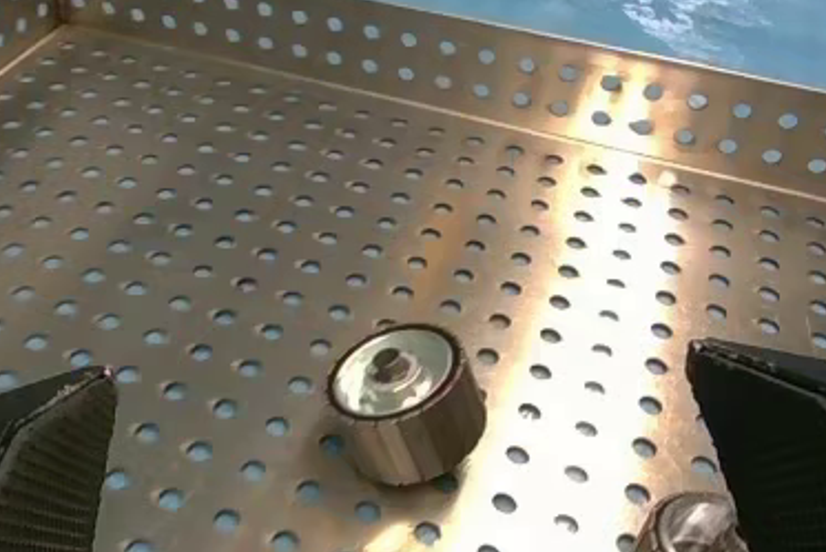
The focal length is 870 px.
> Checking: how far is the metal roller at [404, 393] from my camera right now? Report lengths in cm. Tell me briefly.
It's about 20.3 cm away.
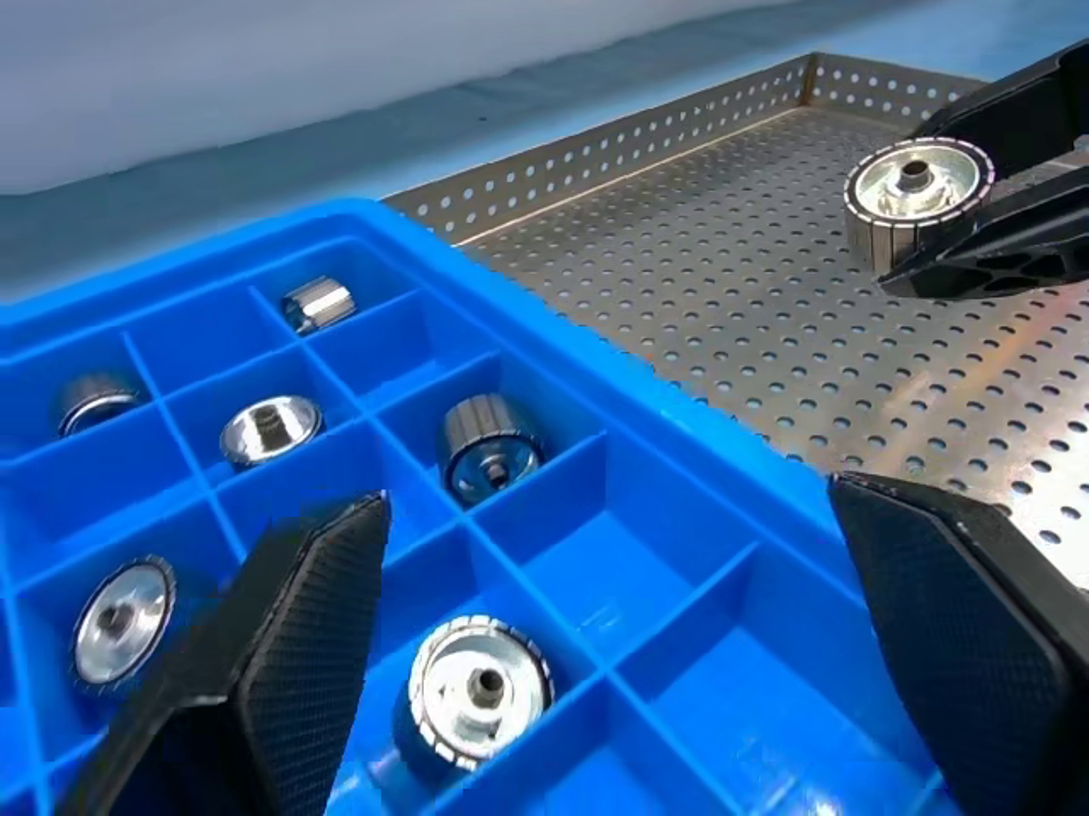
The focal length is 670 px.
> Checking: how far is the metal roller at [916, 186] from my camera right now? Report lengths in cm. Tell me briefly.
It's about 17.1 cm away.
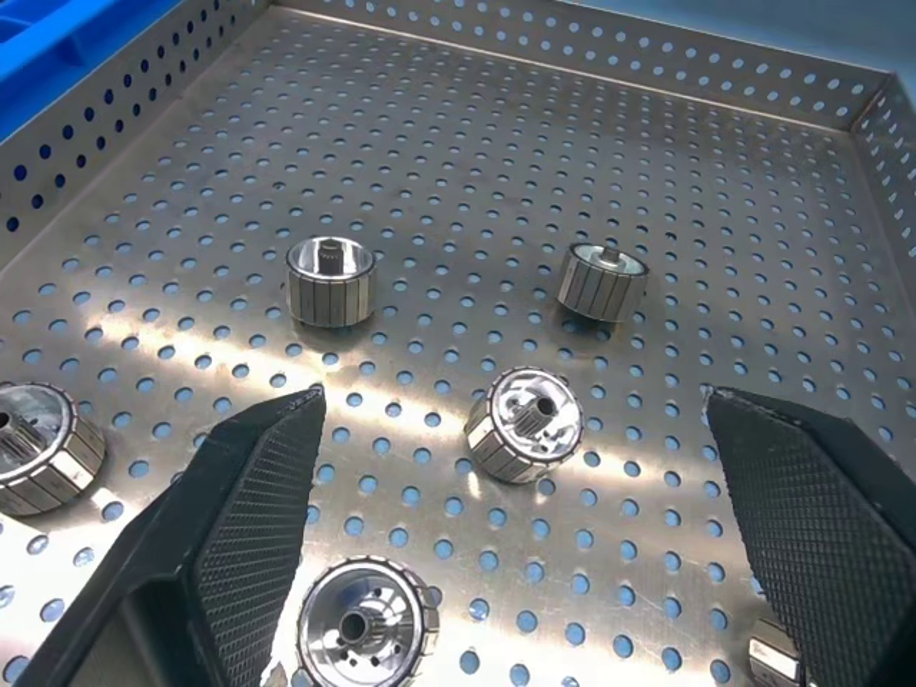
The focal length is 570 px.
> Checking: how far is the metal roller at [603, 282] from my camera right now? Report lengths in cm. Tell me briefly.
It's about 24.3 cm away.
